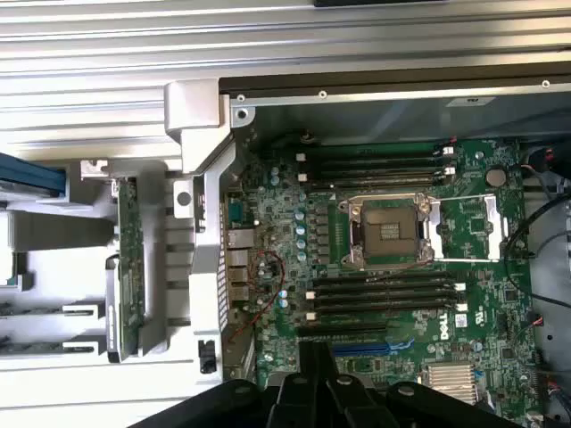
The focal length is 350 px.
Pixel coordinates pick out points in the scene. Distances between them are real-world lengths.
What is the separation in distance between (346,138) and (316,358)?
0.256m

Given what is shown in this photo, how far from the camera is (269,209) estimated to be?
36.5 cm

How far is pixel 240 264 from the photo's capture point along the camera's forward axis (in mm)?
335

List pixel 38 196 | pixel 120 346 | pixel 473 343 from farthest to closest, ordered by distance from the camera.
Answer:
1. pixel 473 343
2. pixel 38 196
3. pixel 120 346

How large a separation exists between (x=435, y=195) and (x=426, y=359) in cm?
16.9

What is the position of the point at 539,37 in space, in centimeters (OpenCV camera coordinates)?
(27.8, -19.7, 38.0)

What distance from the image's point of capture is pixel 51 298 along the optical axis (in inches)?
14.56

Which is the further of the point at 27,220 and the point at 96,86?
the point at 96,86

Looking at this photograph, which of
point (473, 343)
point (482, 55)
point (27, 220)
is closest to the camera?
point (27, 220)

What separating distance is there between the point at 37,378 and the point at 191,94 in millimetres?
361

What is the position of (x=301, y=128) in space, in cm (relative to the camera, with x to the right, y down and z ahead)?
(1.4, -7.8, 30.5)

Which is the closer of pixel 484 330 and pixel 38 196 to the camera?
pixel 38 196

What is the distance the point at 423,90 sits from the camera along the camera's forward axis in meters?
0.216

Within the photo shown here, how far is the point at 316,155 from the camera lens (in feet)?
1.193

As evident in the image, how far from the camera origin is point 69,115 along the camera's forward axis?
39.2 centimetres

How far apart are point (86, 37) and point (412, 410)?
18.80 inches

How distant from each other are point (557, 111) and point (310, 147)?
208mm

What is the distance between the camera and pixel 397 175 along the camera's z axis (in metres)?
0.364

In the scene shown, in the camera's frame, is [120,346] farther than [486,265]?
No

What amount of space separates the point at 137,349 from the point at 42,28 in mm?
377

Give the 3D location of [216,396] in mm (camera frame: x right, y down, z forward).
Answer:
(-19, 50, 97)

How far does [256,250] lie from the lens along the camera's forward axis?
36.3cm

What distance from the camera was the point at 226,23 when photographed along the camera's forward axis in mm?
393
